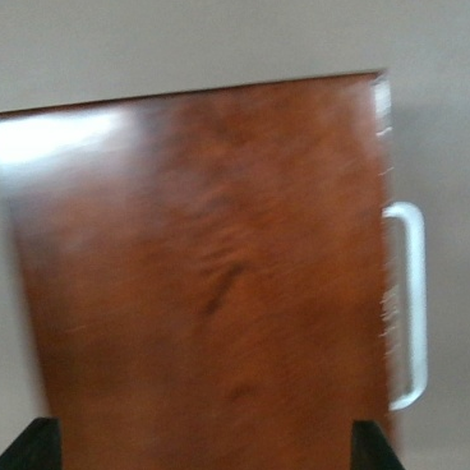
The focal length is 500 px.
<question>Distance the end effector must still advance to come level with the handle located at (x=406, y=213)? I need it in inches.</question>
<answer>14.5 inches</answer>
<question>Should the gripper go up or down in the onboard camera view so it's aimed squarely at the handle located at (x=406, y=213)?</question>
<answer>up</answer>
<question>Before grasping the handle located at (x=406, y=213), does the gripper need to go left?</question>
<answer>no</answer>
